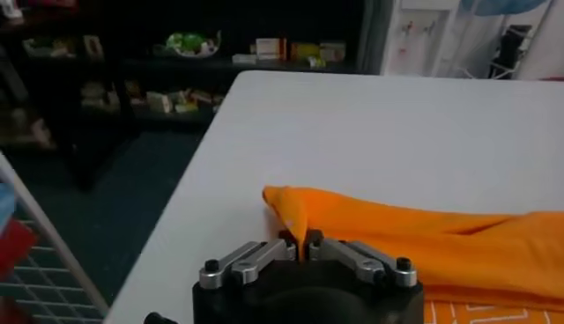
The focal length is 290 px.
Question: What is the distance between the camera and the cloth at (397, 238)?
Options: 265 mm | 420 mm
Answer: 265 mm

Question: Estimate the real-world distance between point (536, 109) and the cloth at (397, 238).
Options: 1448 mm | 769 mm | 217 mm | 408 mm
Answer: 408 mm

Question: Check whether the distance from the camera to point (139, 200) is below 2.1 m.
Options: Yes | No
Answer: Yes

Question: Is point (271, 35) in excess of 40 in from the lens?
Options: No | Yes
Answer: Yes

